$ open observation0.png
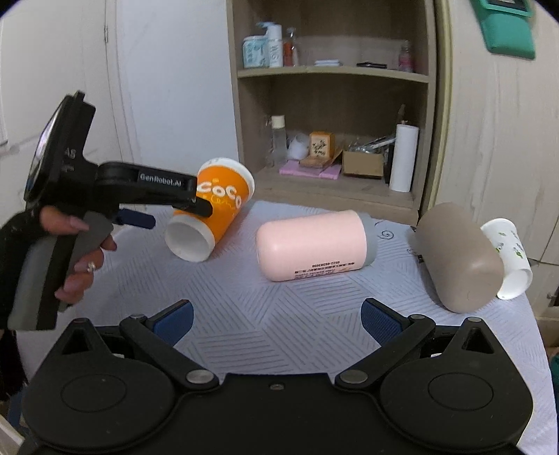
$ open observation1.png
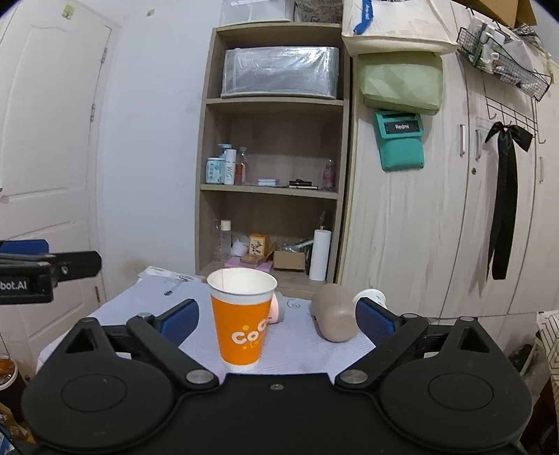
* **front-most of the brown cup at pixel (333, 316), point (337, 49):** the brown cup at pixel (333, 316)
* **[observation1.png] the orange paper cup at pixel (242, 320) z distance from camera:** 31.8 centimeters
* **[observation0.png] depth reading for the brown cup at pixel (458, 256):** 19.5 centimeters
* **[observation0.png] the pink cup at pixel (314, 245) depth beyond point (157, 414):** 20.2 centimeters
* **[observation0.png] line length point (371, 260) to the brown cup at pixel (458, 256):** 9.2 centimeters
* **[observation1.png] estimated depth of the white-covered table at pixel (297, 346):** 41.3 centimeters
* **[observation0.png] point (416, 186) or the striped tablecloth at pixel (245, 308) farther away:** point (416, 186)
